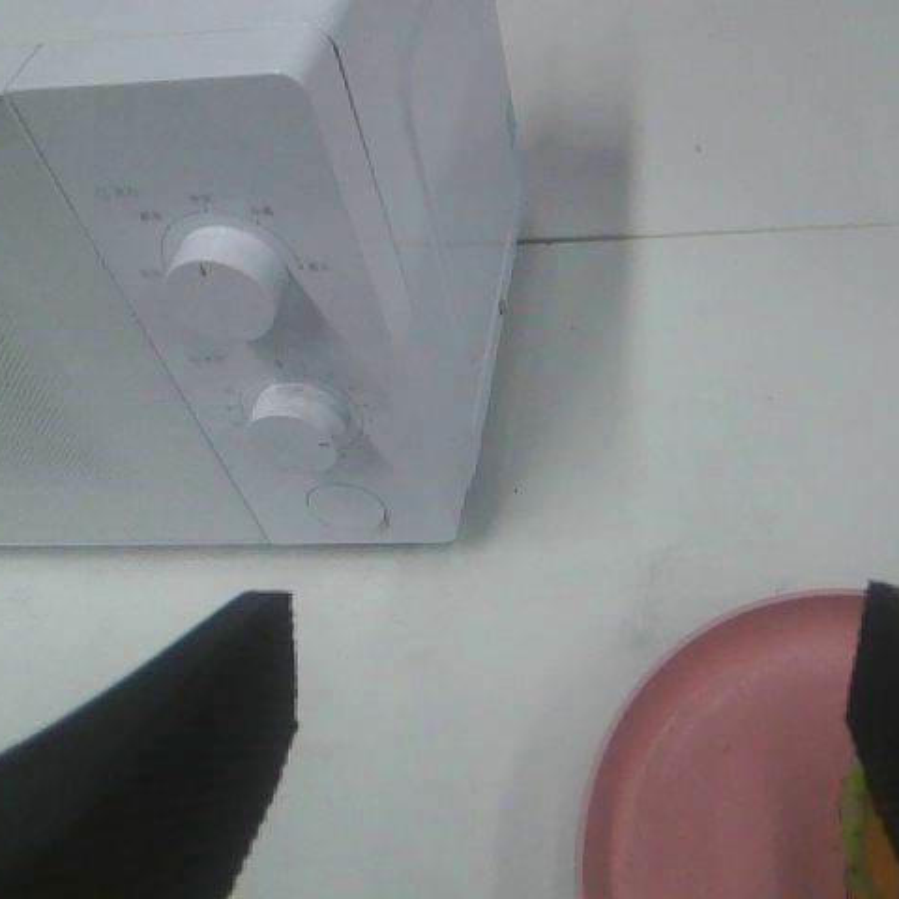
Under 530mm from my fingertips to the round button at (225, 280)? Yes.
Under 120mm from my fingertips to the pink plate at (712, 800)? No.
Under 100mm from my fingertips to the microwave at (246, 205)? No.
